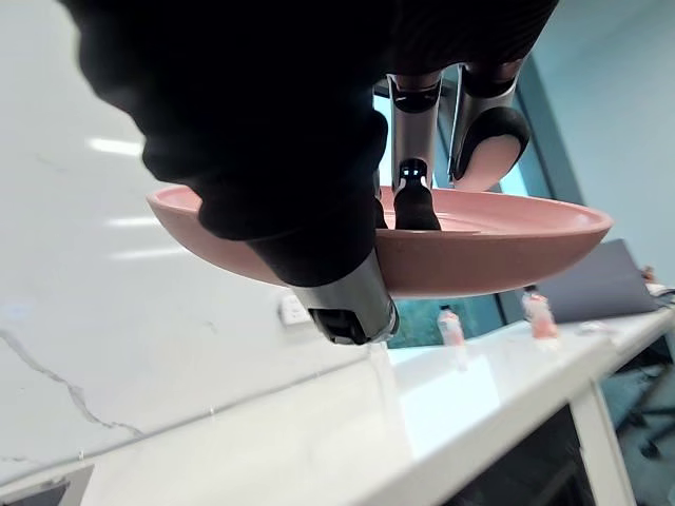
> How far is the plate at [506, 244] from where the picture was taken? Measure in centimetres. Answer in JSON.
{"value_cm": 8.6}
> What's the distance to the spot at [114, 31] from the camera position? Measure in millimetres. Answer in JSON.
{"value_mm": 39}
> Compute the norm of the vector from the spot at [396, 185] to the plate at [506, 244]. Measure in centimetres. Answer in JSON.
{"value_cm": 8.8}
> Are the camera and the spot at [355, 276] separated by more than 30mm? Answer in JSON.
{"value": true}
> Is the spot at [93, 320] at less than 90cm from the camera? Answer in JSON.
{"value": true}
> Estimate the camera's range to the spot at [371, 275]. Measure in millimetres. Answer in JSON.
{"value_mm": 87}
